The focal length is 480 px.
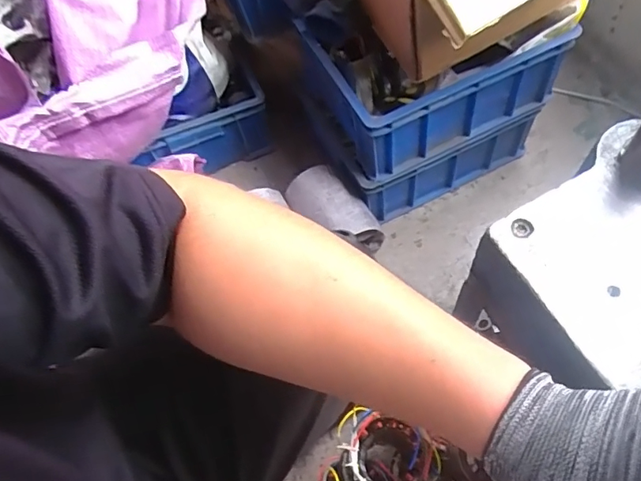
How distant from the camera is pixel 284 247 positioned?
0.287 meters

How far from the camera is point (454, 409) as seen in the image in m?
0.226

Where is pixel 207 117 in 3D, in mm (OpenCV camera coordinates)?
(-196, -217, 976)

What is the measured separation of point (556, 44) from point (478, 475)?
682mm

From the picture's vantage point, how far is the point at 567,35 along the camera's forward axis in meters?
0.765

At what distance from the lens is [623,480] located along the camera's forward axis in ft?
0.541

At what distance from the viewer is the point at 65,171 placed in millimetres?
290

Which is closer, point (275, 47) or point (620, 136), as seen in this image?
point (620, 136)

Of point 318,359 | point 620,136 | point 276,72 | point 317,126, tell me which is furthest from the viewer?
point 276,72

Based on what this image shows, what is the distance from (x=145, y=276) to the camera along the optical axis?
0.920ft

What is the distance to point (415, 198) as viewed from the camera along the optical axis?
968 mm

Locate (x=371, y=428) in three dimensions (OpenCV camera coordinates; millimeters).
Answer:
(77, 278, 673)

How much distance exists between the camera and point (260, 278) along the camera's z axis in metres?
0.280

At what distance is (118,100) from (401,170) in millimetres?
448

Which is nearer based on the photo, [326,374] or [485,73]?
[326,374]

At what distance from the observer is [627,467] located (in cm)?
16.5

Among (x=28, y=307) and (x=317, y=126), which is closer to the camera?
(x=28, y=307)

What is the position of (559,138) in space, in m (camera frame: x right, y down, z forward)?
(0.542, -0.228, 1.045)

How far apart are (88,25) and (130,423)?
0.526 m

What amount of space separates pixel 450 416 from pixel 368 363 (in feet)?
0.176

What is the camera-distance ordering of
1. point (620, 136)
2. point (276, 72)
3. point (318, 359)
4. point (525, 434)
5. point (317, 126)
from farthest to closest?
point (276, 72) > point (317, 126) > point (620, 136) > point (318, 359) > point (525, 434)

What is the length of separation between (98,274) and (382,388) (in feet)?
0.502

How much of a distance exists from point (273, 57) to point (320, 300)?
0.869 metres
